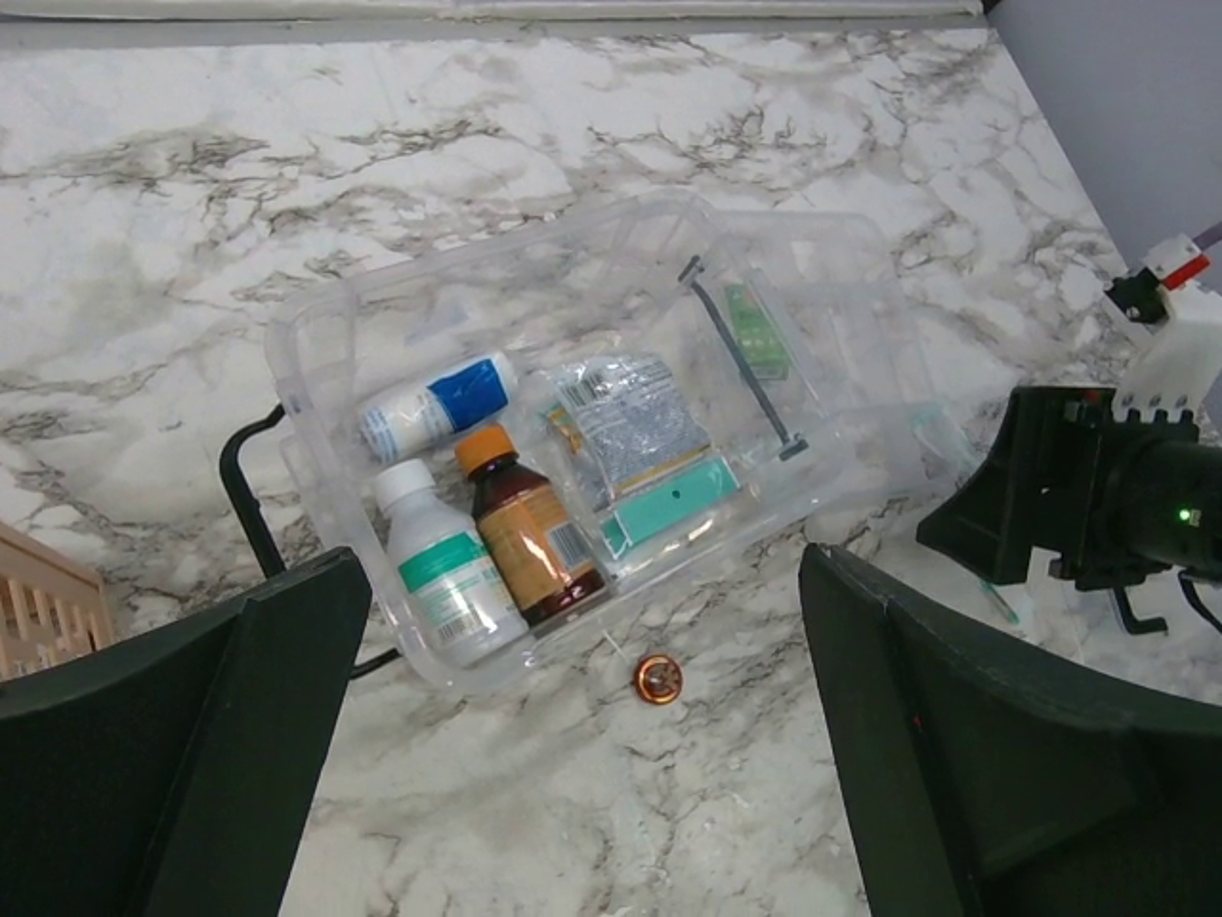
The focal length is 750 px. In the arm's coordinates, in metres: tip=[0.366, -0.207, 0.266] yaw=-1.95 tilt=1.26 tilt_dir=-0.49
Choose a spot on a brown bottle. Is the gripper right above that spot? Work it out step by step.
Brown bottle: pixel (526, 541)
Where the gripper would land: (449, 670)
Offset right in the picture ~ 0.031 m
Offset up in the picture ~ 0.061 m
Picture right, in the arm's axes = (cos(yaw), sin(yaw)) = (cos(-1.95), sin(-1.95)) = (-0.370, -0.929)
Picture up, in the arm's axes = (-sin(yaw), cos(yaw)) = (0.929, -0.370)
Move = offset right * picture right + offset up * picture up = 0.031 * (-0.370, -0.929) + 0.061 * (0.929, -0.370) = (0.045, -0.051) m
New position = tip + move = (0.366, -0.207) + (0.045, -0.051) = (0.411, -0.258) m
Length of the move = sqrt(0.045**2 + (-0.051)**2) = 0.068 m
Lined up (within 0.02 m)? 0.068 >= 0.02, so no
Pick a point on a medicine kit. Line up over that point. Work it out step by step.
Medicine kit: pixel (575, 409)
Where the gripper would land: (449, 670)
Offset right in the picture ~ 0.053 m
Offset up in the picture ~ 0.132 m
Picture right, in the arm's axes = (cos(yaw), sin(yaw)) = (cos(-1.95), sin(-1.95)) = (-0.370, -0.929)
Picture up, in the arm's axes = (-sin(yaw), cos(yaw)) = (0.929, -0.370)
Move = offset right * picture right + offset up * picture up = 0.053 * (-0.370, -0.929) + 0.132 * (0.929, -0.370) = (0.103, -0.098) m
New position = tip + move = (0.366, -0.207) + (0.103, -0.098) = (0.469, -0.305) m
Length of the move = sqrt(0.103**2 + (-0.098)**2) = 0.142 m
Lined up already (within 0.02 m)? 0.142 >= 0.02, so no
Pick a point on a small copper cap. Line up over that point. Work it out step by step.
Small copper cap: pixel (659, 677)
Where the gripper would land: (449, 670)
Offset right in the picture ~ 0.114 m
Offset up in the picture ~ 0.003 m
Picture right, in the arm's axes = (cos(yaw), sin(yaw)) = (cos(-1.95), sin(-1.95)) = (-0.370, -0.929)
Picture up, in the arm's axes = (-sin(yaw), cos(yaw)) = (0.929, -0.370)
Move = offset right * picture right + offset up * picture up = 0.114 * (-0.370, -0.929) + 0.003 * (0.929, -0.370) = (-0.039, -0.107) m
New position = tip + move = (0.366, -0.207) + (-0.039, -0.107) = (0.327, -0.314) m
Length of the move = sqrt((-0.039)**2 + (-0.107)**2) = 0.114 m
Lined up already (within 0.02 m)? 0.114 >= 0.02, so no
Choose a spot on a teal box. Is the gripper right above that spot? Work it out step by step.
Teal box: pixel (669, 509)
Where the gripper would land: (449, 670)
Offset right in the picture ~ 0.108 m
Offset up in the picture ~ 0.086 m
Picture right, in the arm's axes = (cos(yaw), sin(yaw)) = (cos(-1.95), sin(-1.95)) = (-0.370, -0.929)
Picture up, in the arm's axes = (-sin(yaw), cos(yaw)) = (0.929, -0.370)
Move = offset right * picture right + offset up * picture up = 0.108 * (-0.370, -0.929) + 0.086 * (0.929, -0.370) = (0.040, -0.132) m
New position = tip + move = (0.366, -0.207) + (0.040, -0.132) = (0.406, -0.339) m
Length of the move = sqrt(0.040**2 + (-0.132)**2) = 0.138 m
Lined up (within 0.02 m)? 0.138 >= 0.02, so no
